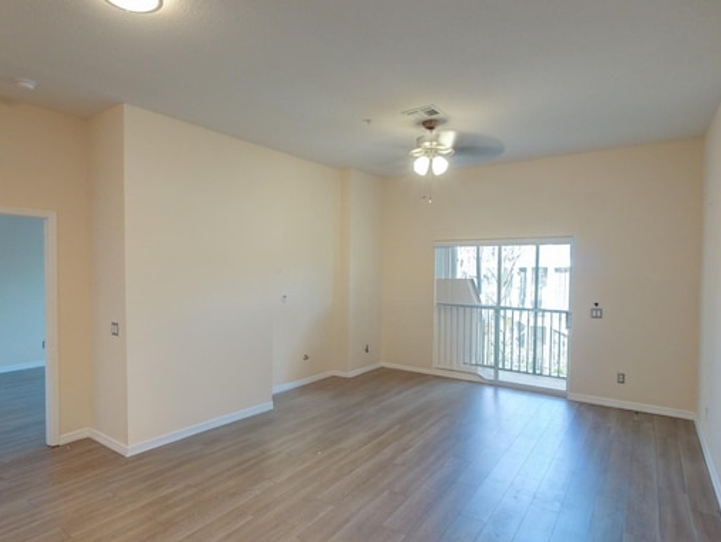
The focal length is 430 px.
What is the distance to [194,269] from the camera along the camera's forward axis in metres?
3.99

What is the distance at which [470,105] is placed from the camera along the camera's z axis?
366cm

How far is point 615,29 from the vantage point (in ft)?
8.22

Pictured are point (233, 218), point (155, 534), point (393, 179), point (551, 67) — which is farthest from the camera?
point (393, 179)

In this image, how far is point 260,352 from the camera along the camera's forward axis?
4.64 metres

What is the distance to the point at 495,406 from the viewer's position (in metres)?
4.95

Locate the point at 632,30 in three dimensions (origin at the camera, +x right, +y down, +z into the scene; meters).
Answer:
(1.50, -1.33, 2.53)

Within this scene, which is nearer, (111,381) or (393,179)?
(111,381)

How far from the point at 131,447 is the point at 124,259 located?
5.15ft

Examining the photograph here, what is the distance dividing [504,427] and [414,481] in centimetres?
150

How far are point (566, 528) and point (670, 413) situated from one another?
2.95 m

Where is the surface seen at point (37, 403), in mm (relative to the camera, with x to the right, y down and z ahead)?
(-3736, 1531, 4727)

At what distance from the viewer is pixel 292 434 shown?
13.1 feet

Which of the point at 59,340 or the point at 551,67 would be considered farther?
the point at 59,340

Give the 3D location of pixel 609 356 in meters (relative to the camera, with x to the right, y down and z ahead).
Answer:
(2.84, 0.99, 5.08)

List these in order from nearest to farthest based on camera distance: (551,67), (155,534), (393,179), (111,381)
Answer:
(155,534) → (551,67) → (111,381) → (393,179)

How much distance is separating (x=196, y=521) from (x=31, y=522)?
100 cm

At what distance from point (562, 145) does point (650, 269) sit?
65.0 inches

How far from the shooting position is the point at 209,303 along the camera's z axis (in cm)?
413

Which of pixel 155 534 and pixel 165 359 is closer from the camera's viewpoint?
pixel 155 534

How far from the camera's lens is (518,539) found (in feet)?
8.21

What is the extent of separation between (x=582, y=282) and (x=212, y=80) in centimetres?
451

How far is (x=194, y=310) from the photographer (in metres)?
3.98
